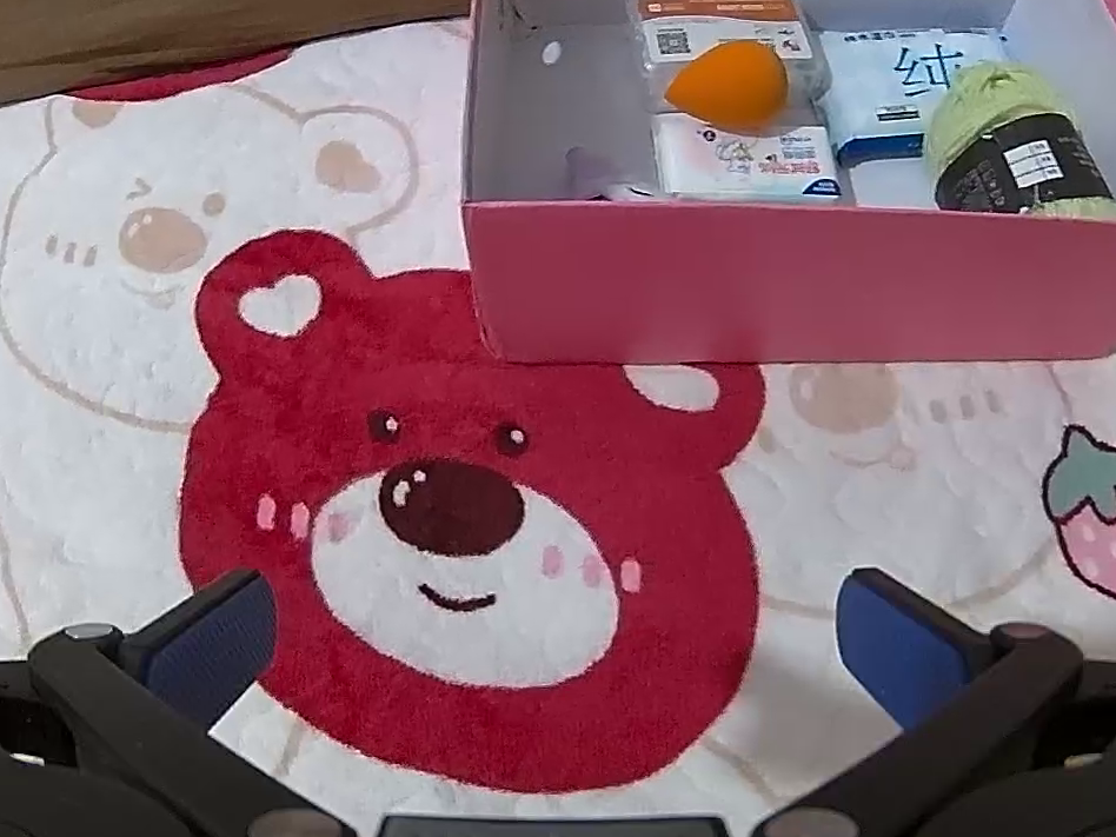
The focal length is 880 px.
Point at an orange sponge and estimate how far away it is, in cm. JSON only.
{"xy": [729, 79], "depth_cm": 35.5}
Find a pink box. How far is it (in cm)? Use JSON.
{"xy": [832, 289], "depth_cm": 29.4}
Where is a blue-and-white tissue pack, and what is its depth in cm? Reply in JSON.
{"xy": [897, 88], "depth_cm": 38.3}
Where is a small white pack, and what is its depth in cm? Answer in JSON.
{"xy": [744, 159], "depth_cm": 36.6}
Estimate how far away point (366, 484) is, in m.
0.324
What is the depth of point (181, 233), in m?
0.384
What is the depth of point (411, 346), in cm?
35.2
